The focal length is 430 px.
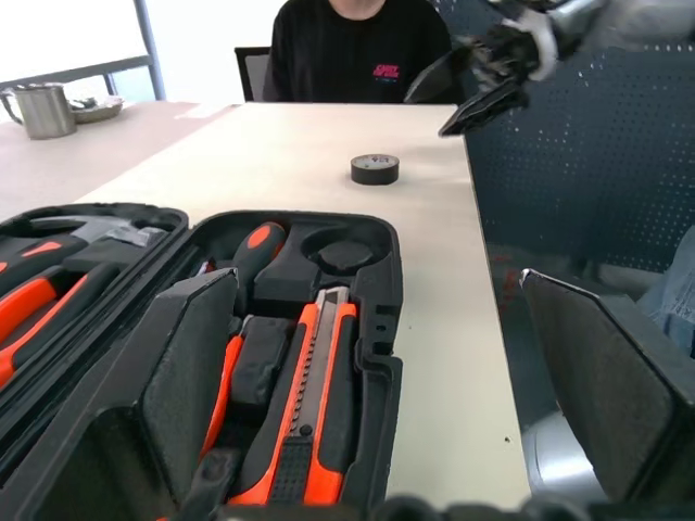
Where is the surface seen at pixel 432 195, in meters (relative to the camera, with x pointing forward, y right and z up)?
(0.395, 0.081, 0.065)

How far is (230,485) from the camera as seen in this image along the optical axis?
0.482ft

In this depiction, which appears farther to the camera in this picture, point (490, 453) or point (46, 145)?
point (46, 145)

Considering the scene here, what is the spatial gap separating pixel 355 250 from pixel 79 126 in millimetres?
641

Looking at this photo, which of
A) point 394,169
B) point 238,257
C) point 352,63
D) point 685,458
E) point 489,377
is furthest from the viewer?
point 352,63

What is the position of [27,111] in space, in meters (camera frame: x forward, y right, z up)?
(0.600, -0.453, 0.223)

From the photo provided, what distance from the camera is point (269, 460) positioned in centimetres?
15.4

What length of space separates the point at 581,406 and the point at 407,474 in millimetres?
103

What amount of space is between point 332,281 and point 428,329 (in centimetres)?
6.0

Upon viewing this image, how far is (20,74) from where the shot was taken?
3.088 feet

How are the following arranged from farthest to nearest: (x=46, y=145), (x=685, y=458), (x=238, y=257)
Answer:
(x=46, y=145), (x=238, y=257), (x=685, y=458)

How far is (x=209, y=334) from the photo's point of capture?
8.4 centimetres

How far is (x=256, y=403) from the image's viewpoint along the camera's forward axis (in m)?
0.18

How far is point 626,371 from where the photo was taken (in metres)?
0.07

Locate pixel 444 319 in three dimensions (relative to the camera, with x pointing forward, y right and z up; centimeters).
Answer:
(24.3, 5.6, -3.0)

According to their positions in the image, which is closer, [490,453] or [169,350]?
[169,350]

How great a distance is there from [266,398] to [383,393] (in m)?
0.05

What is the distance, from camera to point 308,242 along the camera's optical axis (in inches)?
11.14

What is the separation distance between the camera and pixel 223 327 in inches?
3.70

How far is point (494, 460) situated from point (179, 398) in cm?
14.1

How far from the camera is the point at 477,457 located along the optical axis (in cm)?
16.9

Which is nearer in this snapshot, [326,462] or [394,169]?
[326,462]

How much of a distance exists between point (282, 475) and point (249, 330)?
0.253 ft
